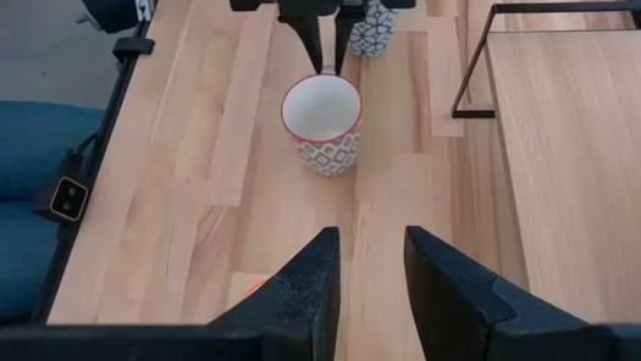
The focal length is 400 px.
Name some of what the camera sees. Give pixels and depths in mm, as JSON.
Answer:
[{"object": "blue-patterned mug", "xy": [375, 27], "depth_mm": 496}]

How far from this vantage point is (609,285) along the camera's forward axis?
27.2 centimetres

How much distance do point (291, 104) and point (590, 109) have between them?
281mm

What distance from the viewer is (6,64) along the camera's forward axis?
176.1 centimetres

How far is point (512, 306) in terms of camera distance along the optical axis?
0.062 m

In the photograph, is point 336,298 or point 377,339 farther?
point 377,339

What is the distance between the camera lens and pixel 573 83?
0.342 m

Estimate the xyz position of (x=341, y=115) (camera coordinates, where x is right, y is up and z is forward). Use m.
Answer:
(0.023, 0.071, 0.429)

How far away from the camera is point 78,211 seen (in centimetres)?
48.4

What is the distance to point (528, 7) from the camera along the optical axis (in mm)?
352

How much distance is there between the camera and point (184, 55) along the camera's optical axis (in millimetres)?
592

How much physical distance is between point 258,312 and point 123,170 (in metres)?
0.519

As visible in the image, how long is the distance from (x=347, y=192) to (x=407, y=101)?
0.153 meters

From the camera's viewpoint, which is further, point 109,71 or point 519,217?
point 109,71

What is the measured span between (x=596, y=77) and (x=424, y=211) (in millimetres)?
217

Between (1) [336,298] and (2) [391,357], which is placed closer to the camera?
(1) [336,298]

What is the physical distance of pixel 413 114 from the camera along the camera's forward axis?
0.516 m

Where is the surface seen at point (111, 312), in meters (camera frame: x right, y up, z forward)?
(-0.229, -0.146, 0.445)
